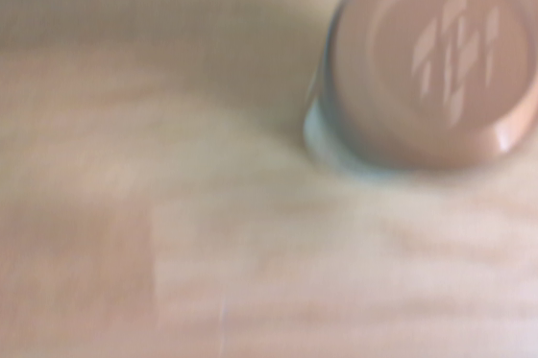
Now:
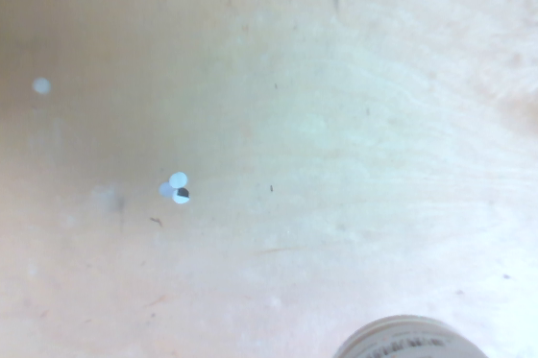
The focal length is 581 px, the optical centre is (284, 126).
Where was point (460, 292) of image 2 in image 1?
out of view
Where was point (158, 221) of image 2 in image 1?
out of view
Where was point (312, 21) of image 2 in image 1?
out of view
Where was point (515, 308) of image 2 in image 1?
out of view
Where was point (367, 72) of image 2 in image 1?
out of view
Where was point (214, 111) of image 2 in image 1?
out of view
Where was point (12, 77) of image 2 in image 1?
out of view
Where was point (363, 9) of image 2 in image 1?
out of view
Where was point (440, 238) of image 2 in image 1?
out of view
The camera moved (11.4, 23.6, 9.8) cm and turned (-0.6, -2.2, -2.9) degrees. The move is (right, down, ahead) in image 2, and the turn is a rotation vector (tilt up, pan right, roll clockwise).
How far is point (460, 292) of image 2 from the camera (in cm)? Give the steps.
In image 1: out of view, so can't triangulate
Estimated depth ≈ 29.3 cm
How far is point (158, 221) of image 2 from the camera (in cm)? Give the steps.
In image 1: out of view, so can't triangulate
Estimated depth ≈ 29.4 cm
